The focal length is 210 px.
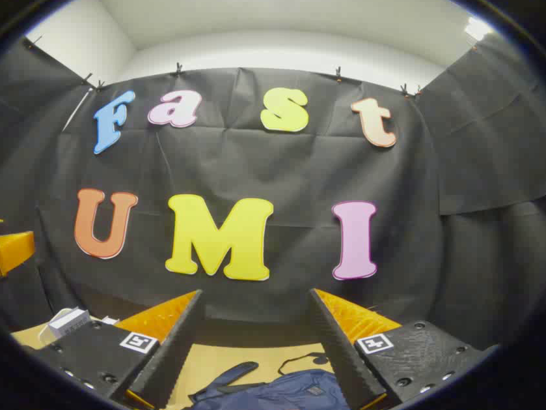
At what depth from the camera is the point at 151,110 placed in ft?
2.298

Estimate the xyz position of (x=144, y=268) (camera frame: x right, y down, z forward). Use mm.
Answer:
(-447, 248, 622)

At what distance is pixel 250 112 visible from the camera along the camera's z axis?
2.325 ft

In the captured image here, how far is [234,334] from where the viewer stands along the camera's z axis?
603mm

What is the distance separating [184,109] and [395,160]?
2.724ft

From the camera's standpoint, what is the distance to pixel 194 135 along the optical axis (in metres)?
0.688

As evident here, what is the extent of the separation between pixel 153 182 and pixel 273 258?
512 mm

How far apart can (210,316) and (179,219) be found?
0.386 metres

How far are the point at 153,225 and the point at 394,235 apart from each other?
835mm

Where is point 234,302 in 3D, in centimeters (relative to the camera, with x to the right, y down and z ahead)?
(-11.7, 35.3, 61.3)

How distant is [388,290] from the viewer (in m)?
0.641

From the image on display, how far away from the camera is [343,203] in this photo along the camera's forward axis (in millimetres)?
679

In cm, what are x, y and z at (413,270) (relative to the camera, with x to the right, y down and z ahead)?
(54.3, 26.8, 65.4)

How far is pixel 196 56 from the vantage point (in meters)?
0.835

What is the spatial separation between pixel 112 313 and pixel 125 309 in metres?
0.088

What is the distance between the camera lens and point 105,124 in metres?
0.664

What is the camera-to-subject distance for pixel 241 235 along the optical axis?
65.5 cm

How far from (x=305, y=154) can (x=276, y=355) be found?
0.823 meters
